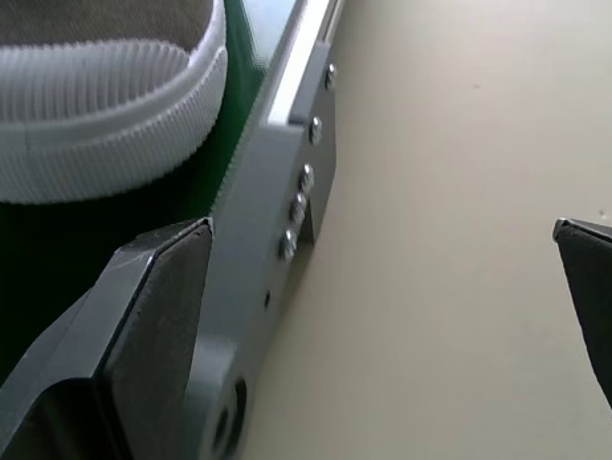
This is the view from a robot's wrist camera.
Operator: Estimate the distance from the camera to the surface at (28, 208).
Robot: Approx. 13.0 centimetres
Operator: How far does the camera sit from the surface at (330, 249)?
Robot: Approx. 18.8 centimetres
Operator: How far away from the viewer does the surface at (253, 233) sit?
Robot: Approx. 12.0 centimetres
Operator: Need depth of the surface at (236, 442) from the camera.
Robot: Approx. 12.0 centimetres
Operator: How far would I have to move to get from the surface at (253, 233) to the surface at (88, 158) in a straight line?
Robot: Approx. 4.1 centimetres
Operator: Tell me how far into the scene the surface at (88, 158) sits, measured from the camera.
Robot: Approx. 11.9 centimetres
